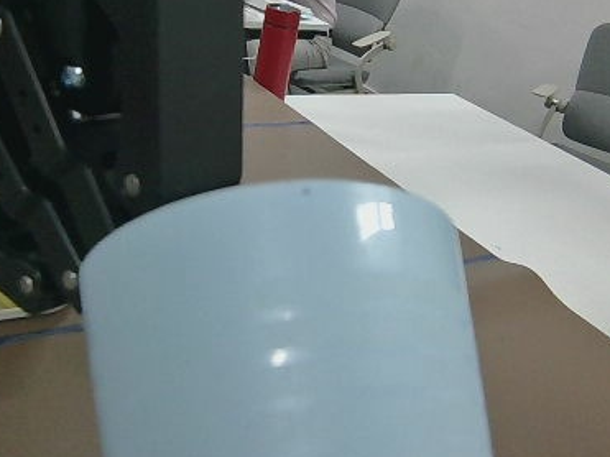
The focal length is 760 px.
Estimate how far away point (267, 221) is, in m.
0.130
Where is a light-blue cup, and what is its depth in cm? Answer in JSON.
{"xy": [288, 392], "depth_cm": 12.3}
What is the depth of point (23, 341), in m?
0.596
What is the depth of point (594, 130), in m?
2.612
